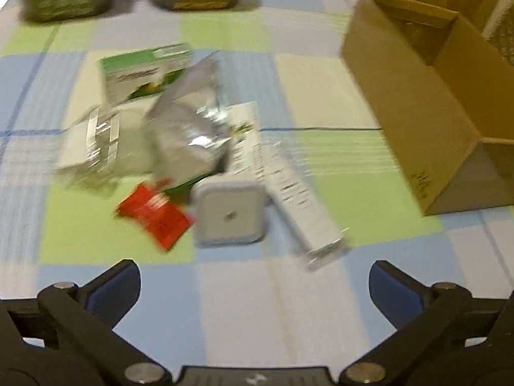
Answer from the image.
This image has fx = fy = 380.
1. How long is the red packet, as best you can tell? Measure in millimetres.
65
2. Of the two, the long white tube box seen at (305,199) and the small grey square container, which is closest to the camera?
small grey square container
3. From where the camera stands, is the open cardboard box seen at (440,102) or the checked cloth closer?
checked cloth
4. Work out how far the green-and-white box seen at (144,72) is from the camera's viewpoint. Measure in millimetres.
437
5. Compute the depth of the silver foil bag in camera coordinates. Measure in millimetres.
365
